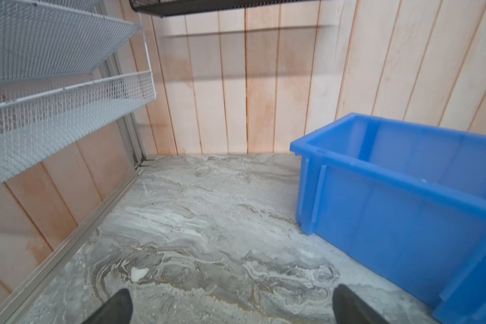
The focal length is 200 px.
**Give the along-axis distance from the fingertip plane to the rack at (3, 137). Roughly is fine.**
roughly 9 centimeters

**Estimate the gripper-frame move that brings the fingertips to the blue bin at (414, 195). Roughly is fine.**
right 14 centimeters; up 1 centimeter; forward 7 centimeters

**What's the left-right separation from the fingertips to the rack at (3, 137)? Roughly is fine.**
left 17 centimeters

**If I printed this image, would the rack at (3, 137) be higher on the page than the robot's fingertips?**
yes

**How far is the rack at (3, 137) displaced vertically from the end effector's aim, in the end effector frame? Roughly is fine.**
up 4 centimeters

